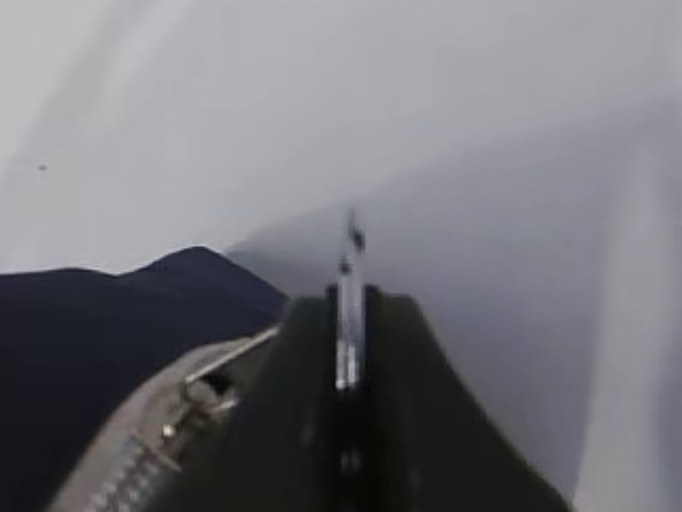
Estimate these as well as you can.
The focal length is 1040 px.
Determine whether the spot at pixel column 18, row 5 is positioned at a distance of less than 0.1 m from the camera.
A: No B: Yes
A
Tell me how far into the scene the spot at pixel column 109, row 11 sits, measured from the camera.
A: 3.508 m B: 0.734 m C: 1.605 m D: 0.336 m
D
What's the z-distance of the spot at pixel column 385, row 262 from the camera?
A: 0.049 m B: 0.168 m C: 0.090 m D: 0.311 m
D
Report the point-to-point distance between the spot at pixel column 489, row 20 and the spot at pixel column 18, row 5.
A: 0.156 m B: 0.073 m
A
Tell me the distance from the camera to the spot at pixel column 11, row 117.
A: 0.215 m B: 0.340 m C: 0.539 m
B
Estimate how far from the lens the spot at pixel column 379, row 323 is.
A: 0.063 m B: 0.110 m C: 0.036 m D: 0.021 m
B
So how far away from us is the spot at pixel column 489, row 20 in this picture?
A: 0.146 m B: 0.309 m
B
